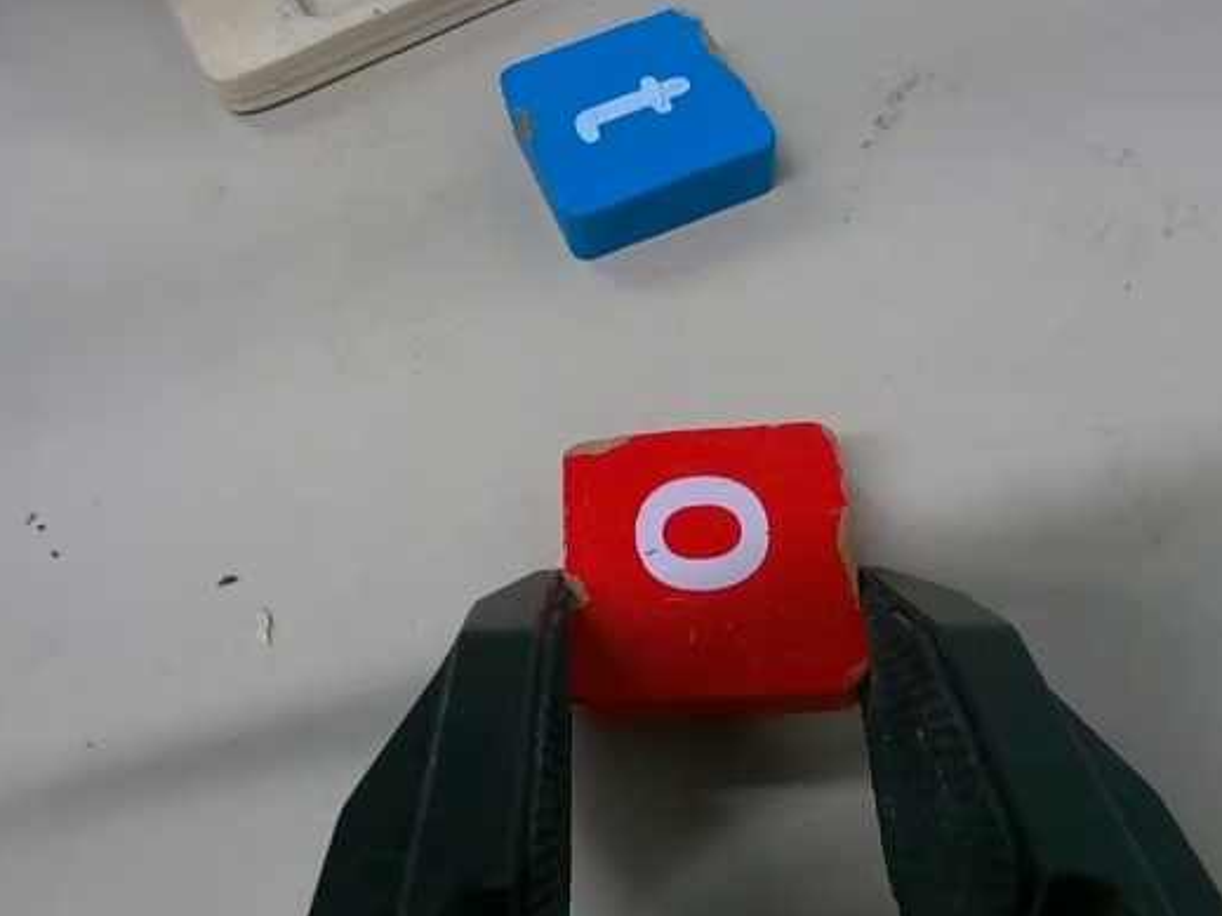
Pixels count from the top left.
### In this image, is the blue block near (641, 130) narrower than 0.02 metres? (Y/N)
N

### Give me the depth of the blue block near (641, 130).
About 0.121 metres from the camera.

